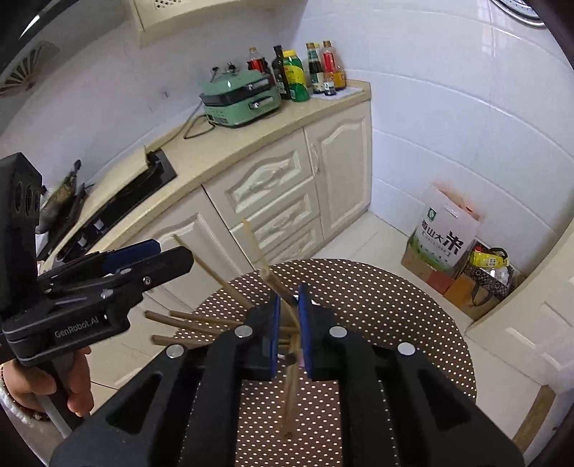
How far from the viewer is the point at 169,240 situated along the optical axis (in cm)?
63.5

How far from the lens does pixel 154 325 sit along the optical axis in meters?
0.768

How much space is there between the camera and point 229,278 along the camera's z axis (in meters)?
0.902

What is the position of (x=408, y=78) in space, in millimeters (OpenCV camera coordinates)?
(461, -597, 584)

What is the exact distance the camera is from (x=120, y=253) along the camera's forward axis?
0.144 metres

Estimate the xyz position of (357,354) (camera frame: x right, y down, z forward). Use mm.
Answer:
(24, 41, 66)

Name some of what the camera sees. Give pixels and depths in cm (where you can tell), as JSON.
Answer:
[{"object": "black cooktop", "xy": [118, 204], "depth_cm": 60.0}, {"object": "blurred chopstick", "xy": [290, 388]}]

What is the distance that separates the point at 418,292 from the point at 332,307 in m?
0.157

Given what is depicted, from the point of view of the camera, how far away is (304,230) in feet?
3.404

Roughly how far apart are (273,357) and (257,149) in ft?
2.175

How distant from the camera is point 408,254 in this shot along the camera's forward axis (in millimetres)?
983

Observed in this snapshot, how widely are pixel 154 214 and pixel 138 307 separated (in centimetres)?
40.4

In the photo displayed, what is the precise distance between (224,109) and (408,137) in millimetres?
754

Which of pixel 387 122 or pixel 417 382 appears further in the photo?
pixel 387 122

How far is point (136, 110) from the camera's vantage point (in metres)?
0.733

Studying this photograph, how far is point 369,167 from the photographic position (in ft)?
3.559

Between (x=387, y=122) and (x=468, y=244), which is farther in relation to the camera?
(x=387, y=122)

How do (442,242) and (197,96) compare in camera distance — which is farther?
(197,96)
